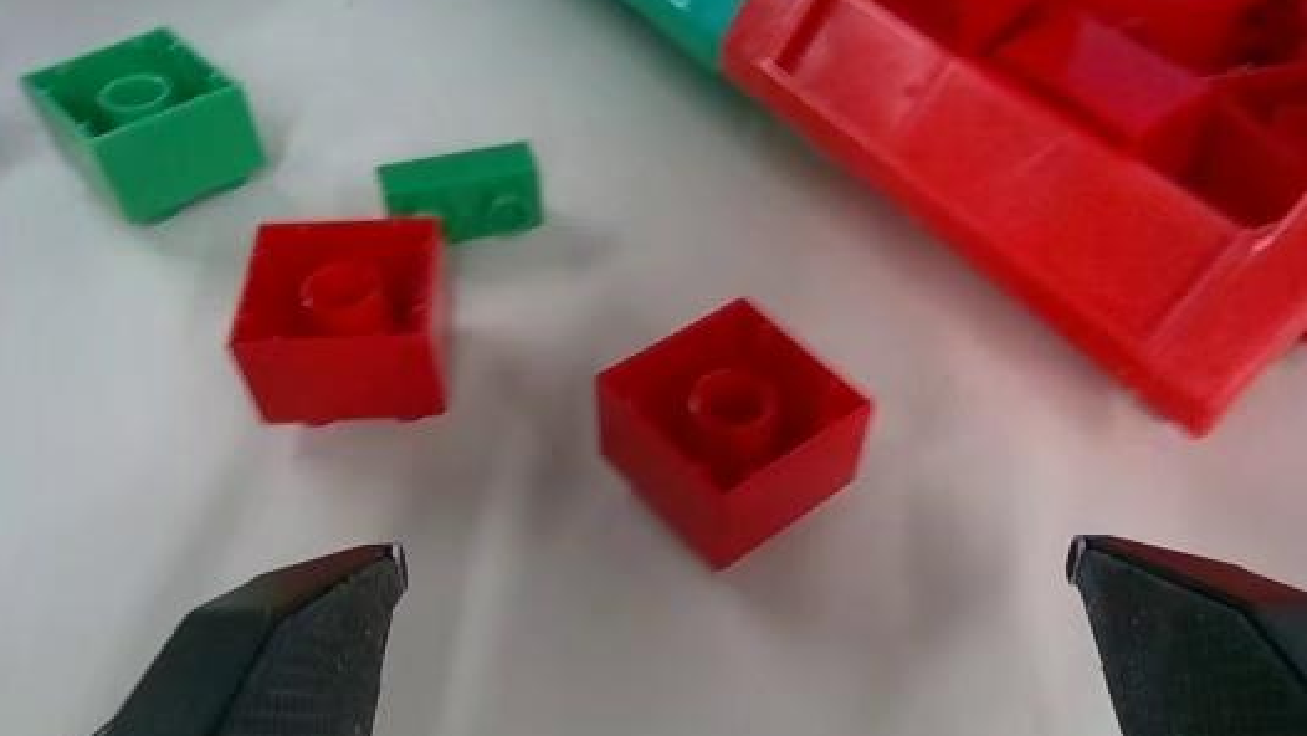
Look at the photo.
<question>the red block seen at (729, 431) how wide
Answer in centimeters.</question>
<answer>Close to 4 centimeters.</answer>
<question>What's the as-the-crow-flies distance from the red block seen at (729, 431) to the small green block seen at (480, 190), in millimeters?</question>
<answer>It comes to 85 millimeters.</answer>
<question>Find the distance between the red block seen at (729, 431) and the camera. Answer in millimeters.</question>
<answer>The camera is 152 millimeters from the red block seen at (729, 431).</answer>
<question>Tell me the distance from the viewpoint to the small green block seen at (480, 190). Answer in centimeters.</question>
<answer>20 centimeters or so.</answer>
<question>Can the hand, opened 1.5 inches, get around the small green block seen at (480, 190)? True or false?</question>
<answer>true</answer>
